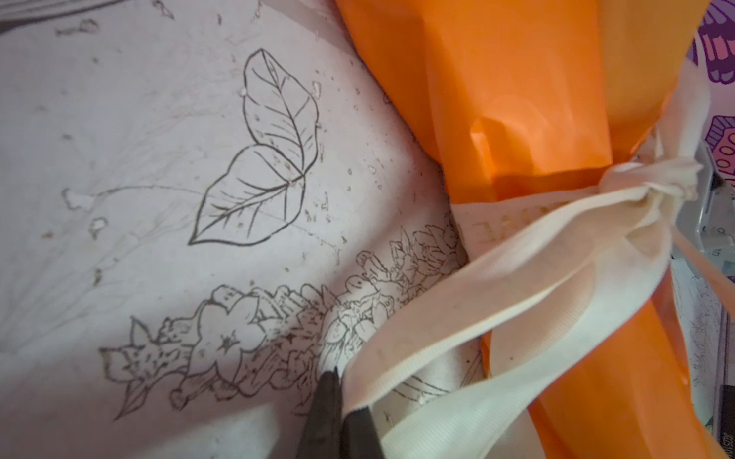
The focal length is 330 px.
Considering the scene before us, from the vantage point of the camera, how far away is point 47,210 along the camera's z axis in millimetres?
66

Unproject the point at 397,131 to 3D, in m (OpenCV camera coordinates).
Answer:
(0.012, -0.041, 0.144)

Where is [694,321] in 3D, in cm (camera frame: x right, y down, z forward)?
(33.8, 8.7, 38.8)

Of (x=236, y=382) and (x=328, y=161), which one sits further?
(x=328, y=161)

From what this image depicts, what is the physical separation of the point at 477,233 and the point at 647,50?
7.5cm

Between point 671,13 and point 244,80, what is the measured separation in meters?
0.131

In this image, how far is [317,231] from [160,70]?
0.207 feet

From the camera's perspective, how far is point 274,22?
0.113 meters

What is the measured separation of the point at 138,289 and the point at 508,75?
0.117 m

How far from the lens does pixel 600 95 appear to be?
0.113 metres

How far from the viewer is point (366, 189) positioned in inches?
4.98

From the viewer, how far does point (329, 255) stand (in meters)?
0.111

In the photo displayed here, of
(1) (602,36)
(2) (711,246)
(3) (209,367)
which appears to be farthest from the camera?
(2) (711,246)

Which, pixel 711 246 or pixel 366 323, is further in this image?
pixel 711 246

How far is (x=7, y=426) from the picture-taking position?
0.059 m

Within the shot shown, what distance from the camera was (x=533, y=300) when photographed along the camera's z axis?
0.306 feet

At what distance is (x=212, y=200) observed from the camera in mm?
89

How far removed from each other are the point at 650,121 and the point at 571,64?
3.9 centimetres

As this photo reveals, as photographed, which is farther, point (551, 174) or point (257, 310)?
point (551, 174)

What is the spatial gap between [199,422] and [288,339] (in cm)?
2.8

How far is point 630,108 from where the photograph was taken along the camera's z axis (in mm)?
120

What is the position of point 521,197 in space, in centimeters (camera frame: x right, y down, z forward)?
(5.2, -1.1, 12.0)

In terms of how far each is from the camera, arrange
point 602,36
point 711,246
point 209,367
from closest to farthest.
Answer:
point 209,367 → point 602,36 → point 711,246
